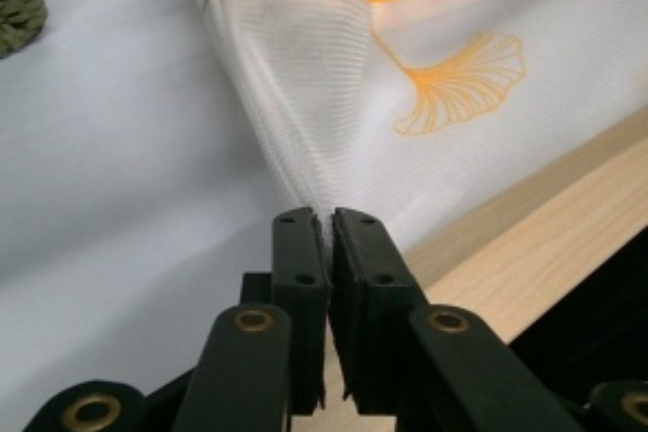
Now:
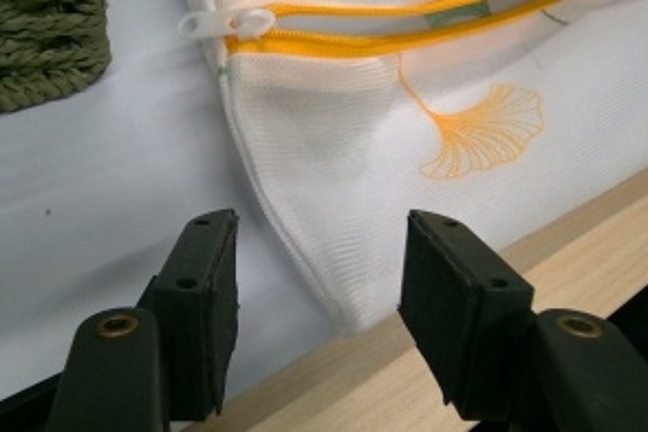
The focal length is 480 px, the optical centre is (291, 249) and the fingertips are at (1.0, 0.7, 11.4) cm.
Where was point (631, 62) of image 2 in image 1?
[615, 3]
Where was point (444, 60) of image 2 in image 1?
[418, 10]
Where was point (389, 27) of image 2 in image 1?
out of view
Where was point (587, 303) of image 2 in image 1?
[570, 258]
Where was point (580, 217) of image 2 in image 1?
[564, 170]
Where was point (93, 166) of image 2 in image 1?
[32, 131]
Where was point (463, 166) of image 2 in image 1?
[440, 119]
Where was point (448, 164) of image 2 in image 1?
[424, 118]
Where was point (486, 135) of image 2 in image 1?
[464, 85]
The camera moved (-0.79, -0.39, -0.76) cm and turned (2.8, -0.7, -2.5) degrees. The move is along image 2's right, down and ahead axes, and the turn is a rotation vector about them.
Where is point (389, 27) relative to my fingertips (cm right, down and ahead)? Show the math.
In image 1: out of view, so can't triangulate
Depth by eye ≈ 16.4 cm
Right of the camera = (x - centre x) · depth / focal length = (389 - 291) · 16.4 / 480 = 3.3 cm
Down from the camera = (y - centre y) · depth / focal length = (27 - 249) · 16.4 / 480 = -7.6 cm
Offset = (right, down, depth) - fingertips = (3.3, -7.6, 16.4) - (1.0, 0.7, 11.4) = (2.3, -8.3, 5.0) cm
Is that point where the fingertips would close? no
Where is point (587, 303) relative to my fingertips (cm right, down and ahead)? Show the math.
In image 1: (570, 258)
Lens distortion: small
Without the rotation = (570, 258) rotated by (-2.8, 0.7, 2.5) degrees = (578, 294)
Parallax in x = 578 - 587 = -9 px, too small to triangulate
Depth by eye ≈ 18.1 cm
Right of the camera = (x - centre x) · depth / focal length = (587 - 291) · 18.1 / 480 = 11.2 cm
Down from the camera = (y - centre y) · depth / focal length = (303 - 249) · 18.1 / 480 = 2.0 cm
Offset = (right, down, depth) - fingertips = (11.2, 2.0, 18.1) - (1.0, 0.7, 11.4) = (10.2, 1.3, 6.7) cm
Is that point where the fingertips would close? no
